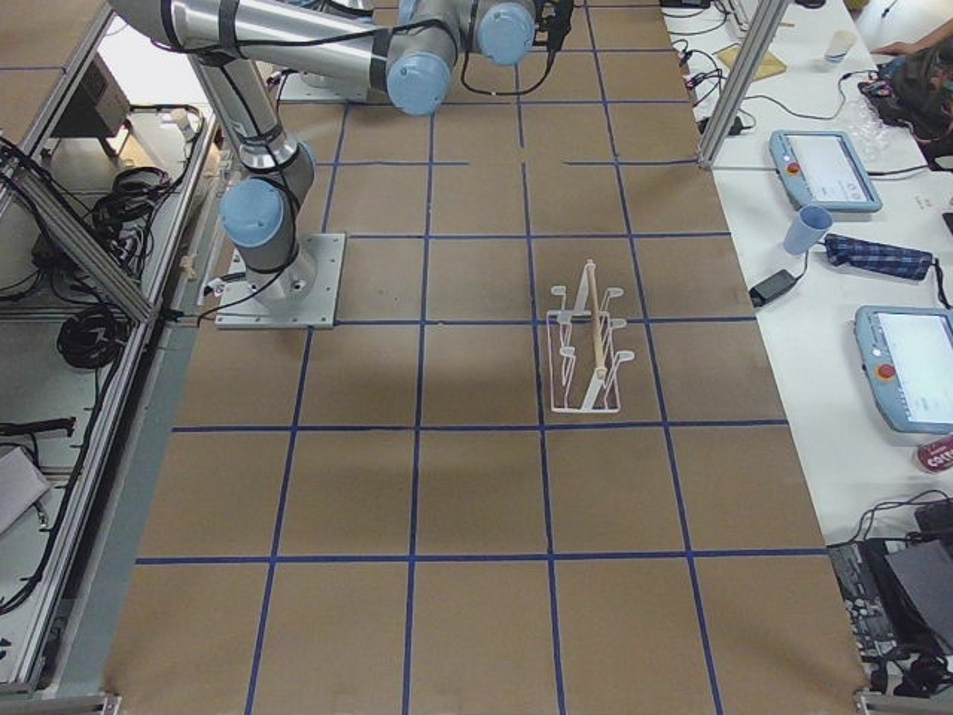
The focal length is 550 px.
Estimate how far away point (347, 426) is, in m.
1.063
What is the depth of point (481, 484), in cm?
100.6
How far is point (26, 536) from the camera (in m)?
1.601
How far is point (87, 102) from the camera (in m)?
2.157
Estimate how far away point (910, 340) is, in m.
1.200
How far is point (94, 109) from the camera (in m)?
2.189
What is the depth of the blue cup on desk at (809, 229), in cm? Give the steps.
True size ≈ 12.2 cm
Edges: (797, 253), (821, 205)
Apparent size = √((821 - 797)² + (253 - 205)²) = 54 px
Distance from the camera = focal length · true size / apparent size = 550 · 12.2 / 54 = 124.3 cm
